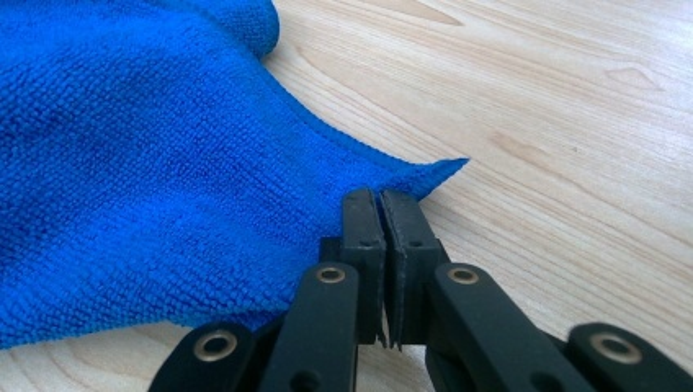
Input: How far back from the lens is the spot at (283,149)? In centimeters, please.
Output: 9.9 centimeters
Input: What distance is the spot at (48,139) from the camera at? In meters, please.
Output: 0.087 meters
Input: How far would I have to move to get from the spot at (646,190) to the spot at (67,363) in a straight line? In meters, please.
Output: 0.191 meters
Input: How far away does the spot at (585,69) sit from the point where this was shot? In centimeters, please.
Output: 14.9 centimeters
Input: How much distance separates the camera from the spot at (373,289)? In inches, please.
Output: 2.9 inches
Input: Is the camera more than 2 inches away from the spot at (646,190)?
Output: yes
